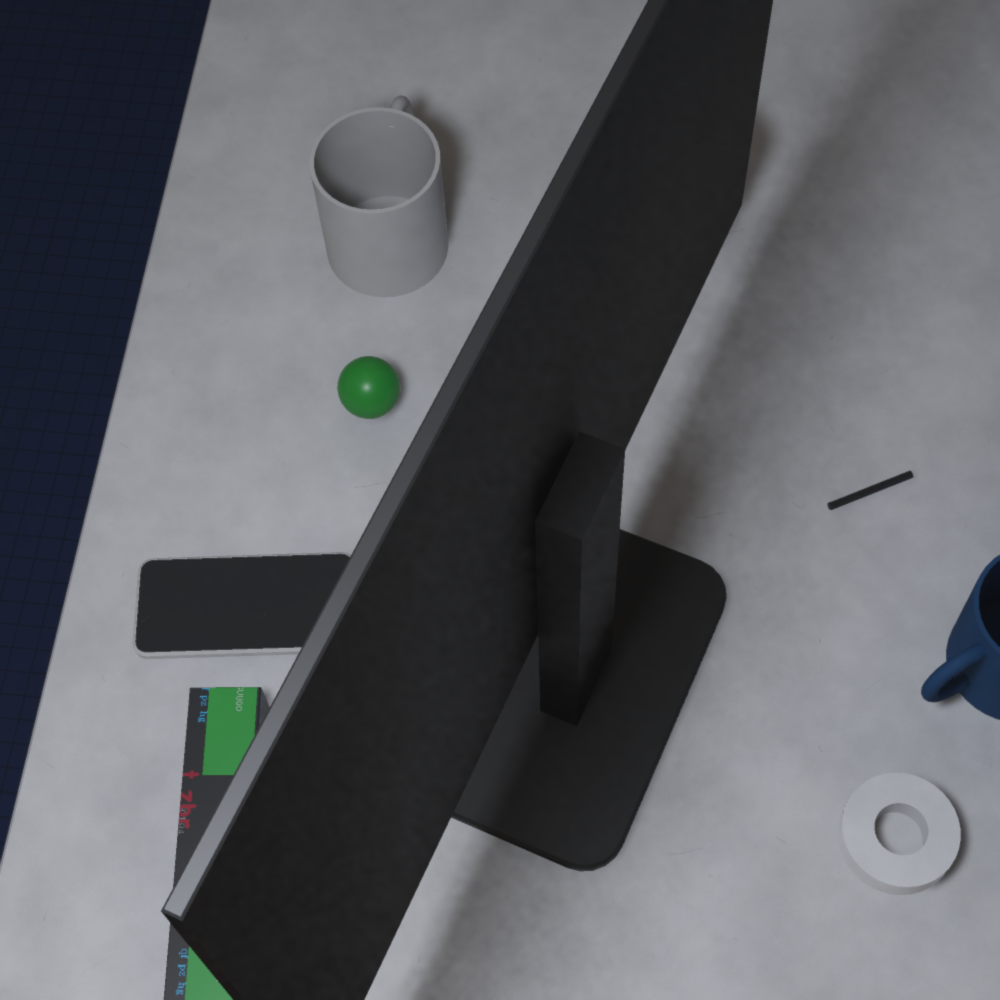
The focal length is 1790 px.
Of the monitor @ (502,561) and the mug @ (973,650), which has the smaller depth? The monitor.
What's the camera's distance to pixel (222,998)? 1015 millimeters.
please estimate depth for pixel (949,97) 1334 millimeters.
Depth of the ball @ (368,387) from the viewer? 1190 millimeters.
